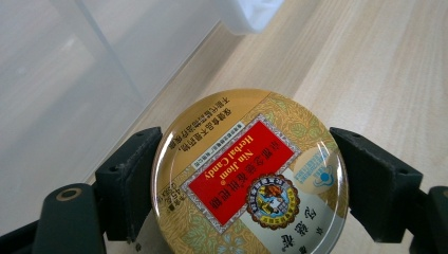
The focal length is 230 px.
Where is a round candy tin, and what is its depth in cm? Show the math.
Location: (250, 194)
Opposite edges: (153, 170), (344, 170)
Span in pixels = 344 − 153 = 191 px
Real span ≈ 6.4 cm
Distance from the camera = focal length × real span ÷ span in pixels = 230 × 6.4 ÷ 191 = 7.7 cm
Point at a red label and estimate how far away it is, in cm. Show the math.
Location: (259, 152)
Opposite edges: (205, 205), (277, 137)
Span in pixels = √((277 − 205)² + (205 − 137)²) = 99 px
Real span ≈ 3.3 cm
Distance from the camera = focal length × real span ÷ span in pixels = 230 × 3.3 ÷ 99 = 7.7 cm
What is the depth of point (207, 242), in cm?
6.9
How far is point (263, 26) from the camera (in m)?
0.077
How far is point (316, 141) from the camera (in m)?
0.080
